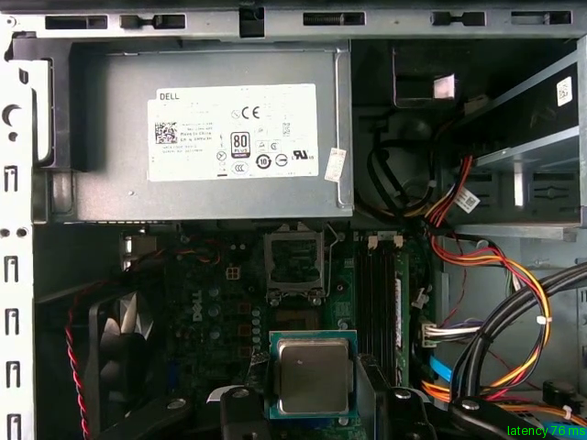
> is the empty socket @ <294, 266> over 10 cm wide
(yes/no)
no
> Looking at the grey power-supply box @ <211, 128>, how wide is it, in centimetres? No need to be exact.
around 8 cm
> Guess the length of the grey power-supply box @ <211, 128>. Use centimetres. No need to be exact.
around 12 cm
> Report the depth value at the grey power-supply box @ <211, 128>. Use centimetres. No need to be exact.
around 17 cm
